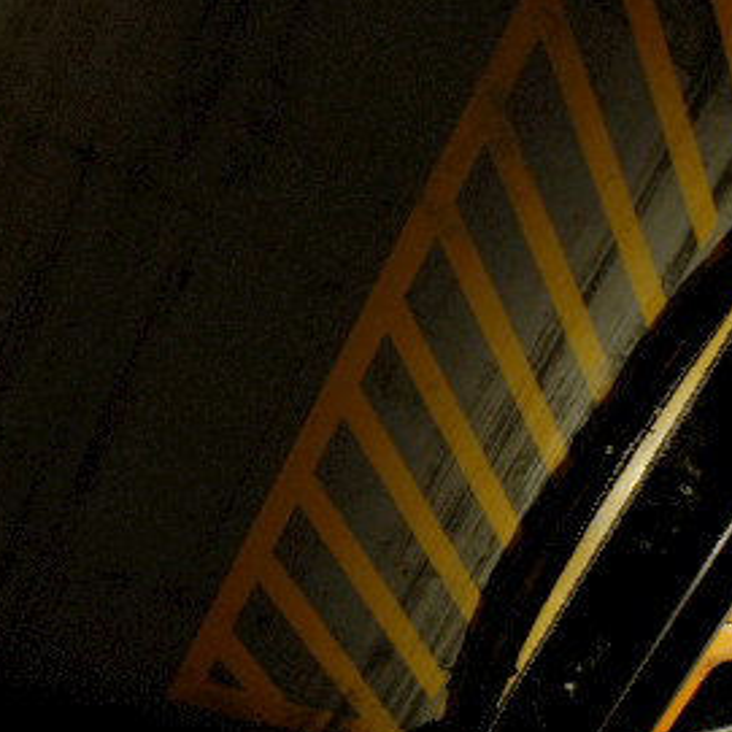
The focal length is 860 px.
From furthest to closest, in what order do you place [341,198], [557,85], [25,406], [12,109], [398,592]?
[398,592] > [557,85] > [341,198] > [25,406] > [12,109]

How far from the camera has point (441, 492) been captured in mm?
4677

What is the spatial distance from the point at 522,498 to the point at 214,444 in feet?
6.01

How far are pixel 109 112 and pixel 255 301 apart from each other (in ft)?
3.33

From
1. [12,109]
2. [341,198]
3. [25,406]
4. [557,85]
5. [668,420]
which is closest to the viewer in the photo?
[12,109]

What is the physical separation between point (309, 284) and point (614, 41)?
1791mm

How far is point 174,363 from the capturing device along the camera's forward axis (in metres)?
3.86

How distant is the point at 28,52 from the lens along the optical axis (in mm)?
3278

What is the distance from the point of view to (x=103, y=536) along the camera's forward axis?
155 inches

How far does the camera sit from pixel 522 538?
4964 mm

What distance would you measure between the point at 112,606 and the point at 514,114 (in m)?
3.01

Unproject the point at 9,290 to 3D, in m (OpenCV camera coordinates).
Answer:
(-1.49, -0.31, 3.47)

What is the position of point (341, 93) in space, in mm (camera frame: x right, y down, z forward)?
(-131, -1147, 3848)

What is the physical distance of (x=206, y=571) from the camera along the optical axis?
4.22m

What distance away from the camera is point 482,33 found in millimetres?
4045

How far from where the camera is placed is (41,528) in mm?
3801

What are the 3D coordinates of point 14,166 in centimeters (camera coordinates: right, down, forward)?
(-141, -79, 336)

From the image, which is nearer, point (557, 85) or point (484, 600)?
point (557, 85)

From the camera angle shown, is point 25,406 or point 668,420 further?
point 668,420

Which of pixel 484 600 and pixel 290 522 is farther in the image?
pixel 484 600

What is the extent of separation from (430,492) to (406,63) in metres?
2.11

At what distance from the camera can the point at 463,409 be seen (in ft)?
15.0

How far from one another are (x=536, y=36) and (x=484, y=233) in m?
0.87
